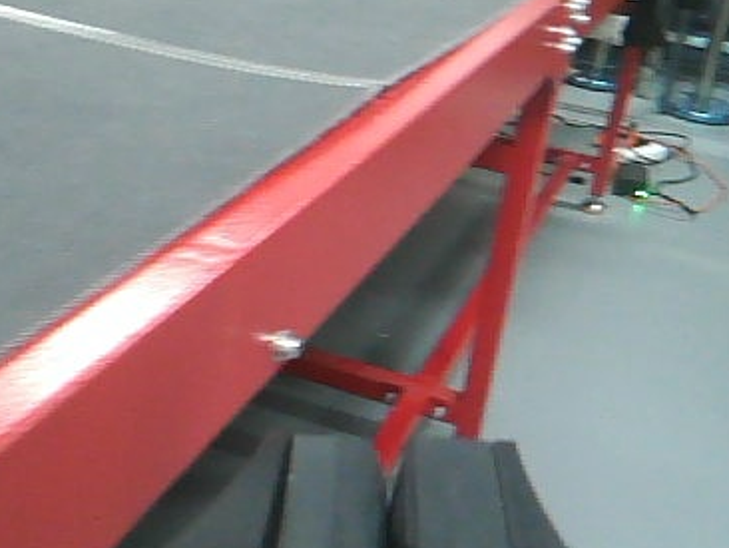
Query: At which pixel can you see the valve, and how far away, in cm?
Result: This image doesn't seem to have a valve in it.
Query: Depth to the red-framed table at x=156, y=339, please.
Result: Approximately 36.8cm.
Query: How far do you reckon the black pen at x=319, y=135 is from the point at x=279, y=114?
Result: I can't tell, because I don't see any black pen.
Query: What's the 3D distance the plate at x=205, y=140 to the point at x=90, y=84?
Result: I can't spot any plate.
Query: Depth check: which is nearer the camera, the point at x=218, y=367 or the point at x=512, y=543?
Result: Looks like the point at x=512, y=543.
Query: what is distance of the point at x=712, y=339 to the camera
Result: About 228.0cm.
